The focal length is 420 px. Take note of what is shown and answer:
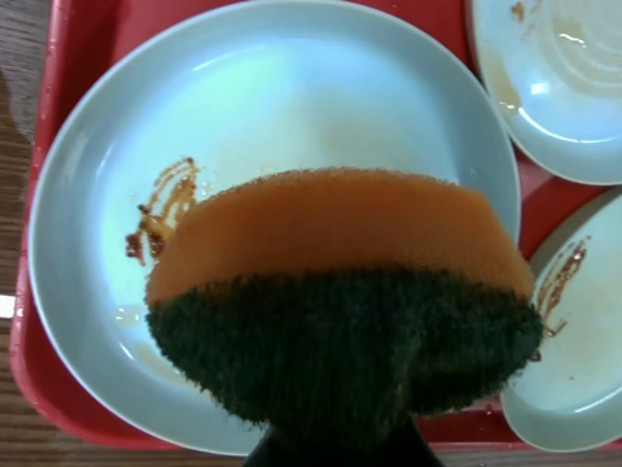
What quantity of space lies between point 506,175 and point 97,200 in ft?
0.514

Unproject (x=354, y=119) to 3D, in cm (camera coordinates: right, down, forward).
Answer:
(1.7, -4.5, 16.5)

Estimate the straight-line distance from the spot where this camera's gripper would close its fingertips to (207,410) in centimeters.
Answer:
12.4

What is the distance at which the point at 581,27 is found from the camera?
166 mm

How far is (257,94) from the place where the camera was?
0.153 metres

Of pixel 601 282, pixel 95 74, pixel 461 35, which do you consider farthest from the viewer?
pixel 601 282

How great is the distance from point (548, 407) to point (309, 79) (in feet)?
0.823

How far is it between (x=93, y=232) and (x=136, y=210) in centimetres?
1.7

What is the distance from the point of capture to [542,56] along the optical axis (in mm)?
168

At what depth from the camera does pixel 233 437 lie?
19.4cm

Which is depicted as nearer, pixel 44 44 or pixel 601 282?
pixel 44 44

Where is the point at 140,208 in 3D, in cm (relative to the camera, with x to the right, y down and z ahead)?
(-6.2, -0.9, 16.0)

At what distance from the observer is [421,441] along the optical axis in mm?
59

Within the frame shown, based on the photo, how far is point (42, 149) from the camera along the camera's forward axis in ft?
0.433

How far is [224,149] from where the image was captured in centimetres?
15.9

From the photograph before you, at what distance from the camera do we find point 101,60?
0.138 metres

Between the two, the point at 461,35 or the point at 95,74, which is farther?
the point at 461,35

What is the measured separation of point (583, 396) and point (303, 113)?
0.262 metres

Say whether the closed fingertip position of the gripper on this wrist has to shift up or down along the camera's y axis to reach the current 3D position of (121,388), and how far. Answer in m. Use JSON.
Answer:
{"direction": "down", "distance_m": 0.028}

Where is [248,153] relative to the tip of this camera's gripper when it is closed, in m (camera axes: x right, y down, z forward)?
(-0.031, -0.064, 0.066)

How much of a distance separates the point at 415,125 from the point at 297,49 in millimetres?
57

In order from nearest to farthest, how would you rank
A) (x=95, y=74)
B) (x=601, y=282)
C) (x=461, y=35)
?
(x=95, y=74) → (x=461, y=35) → (x=601, y=282)

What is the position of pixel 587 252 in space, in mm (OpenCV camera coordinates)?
(153, 10, 220)

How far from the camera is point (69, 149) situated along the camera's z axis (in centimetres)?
13.8

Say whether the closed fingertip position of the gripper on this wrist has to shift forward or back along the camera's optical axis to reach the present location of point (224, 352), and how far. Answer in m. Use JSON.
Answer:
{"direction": "back", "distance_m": 0.036}

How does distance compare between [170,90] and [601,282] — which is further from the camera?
[601,282]

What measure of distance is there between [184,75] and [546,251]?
18.8 centimetres
